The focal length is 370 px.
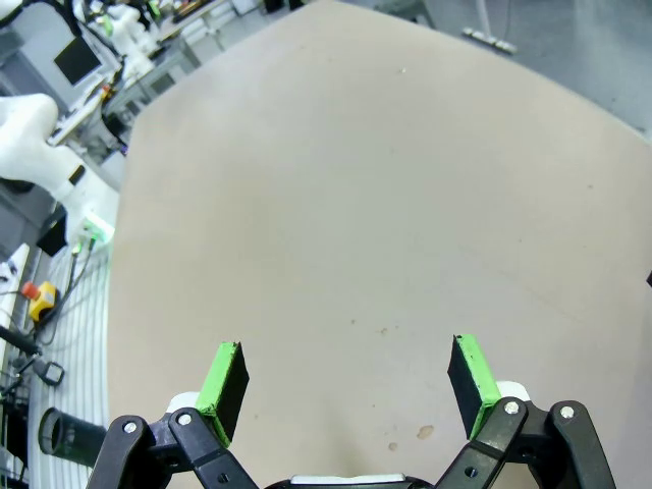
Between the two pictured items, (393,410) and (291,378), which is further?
(291,378)

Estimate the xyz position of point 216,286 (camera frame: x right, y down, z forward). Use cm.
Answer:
(-10.8, 3.4, 35.5)

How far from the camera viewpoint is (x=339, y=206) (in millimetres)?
349

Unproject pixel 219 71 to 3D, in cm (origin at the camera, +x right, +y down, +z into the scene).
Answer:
(-24.6, -41.7, 76.3)

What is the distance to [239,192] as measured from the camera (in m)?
0.432

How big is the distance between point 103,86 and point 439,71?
2.594 metres

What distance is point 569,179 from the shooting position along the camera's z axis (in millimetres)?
261

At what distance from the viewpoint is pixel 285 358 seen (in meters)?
0.279

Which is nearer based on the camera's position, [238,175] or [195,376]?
[195,376]

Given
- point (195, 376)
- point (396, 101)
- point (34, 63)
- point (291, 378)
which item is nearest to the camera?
point (291, 378)

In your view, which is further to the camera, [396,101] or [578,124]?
[396,101]

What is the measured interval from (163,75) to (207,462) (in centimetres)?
250.5

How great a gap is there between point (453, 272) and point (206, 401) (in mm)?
210

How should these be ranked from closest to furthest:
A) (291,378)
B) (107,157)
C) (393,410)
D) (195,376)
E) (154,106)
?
(393,410), (291,378), (195,376), (154,106), (107,157)

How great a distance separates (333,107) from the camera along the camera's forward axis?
18.12 inches

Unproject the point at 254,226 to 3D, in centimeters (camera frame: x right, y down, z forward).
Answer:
(-7.5, -2.7, 38.3)

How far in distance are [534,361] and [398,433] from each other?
3.85 inches

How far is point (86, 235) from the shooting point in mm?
767

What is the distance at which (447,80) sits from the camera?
15.77 inches

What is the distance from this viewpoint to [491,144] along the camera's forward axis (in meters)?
0.317

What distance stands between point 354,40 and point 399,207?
1.383 ft

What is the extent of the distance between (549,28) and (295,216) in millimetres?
2636

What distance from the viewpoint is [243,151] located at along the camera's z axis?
0.485m
